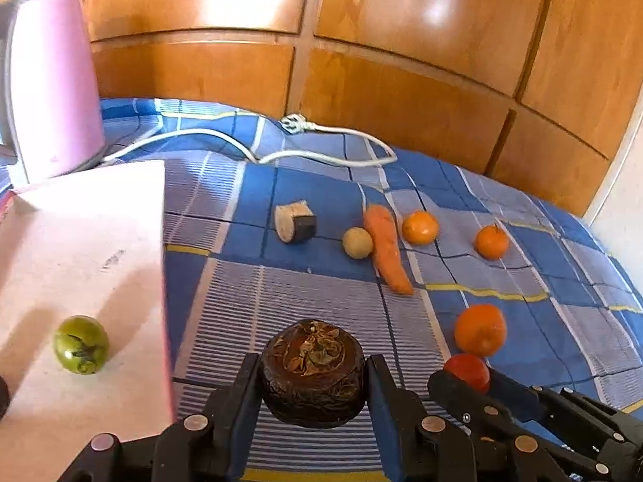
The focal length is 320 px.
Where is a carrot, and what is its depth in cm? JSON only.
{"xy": [380, 224], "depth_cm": 27.9}
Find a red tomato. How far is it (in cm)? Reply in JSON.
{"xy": [466, 367], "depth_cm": 16.0}
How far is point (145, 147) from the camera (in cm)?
35.1
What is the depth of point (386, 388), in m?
0.095
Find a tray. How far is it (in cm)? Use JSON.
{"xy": [66, 246], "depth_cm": 20.9}
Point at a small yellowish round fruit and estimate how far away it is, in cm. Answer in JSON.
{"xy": [357, 241], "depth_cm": 26.3}
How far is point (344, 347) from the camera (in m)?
0.114
